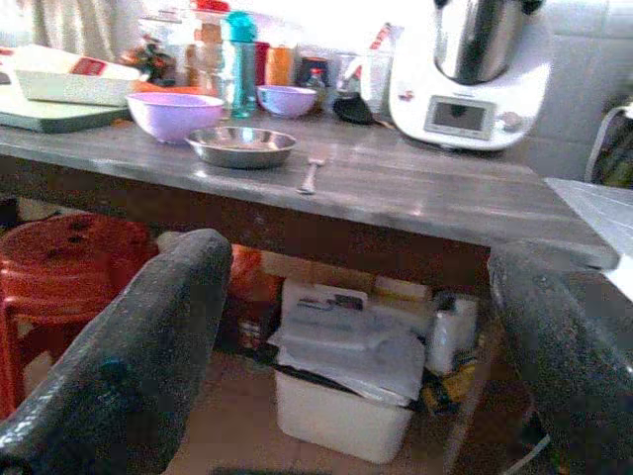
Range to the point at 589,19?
90.6 cm

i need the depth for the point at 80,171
53.3 cm

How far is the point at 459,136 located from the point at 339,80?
40.5 cm

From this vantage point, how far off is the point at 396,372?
86.6 cm

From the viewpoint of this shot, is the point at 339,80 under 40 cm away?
no

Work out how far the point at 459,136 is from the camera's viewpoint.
74.8 cm

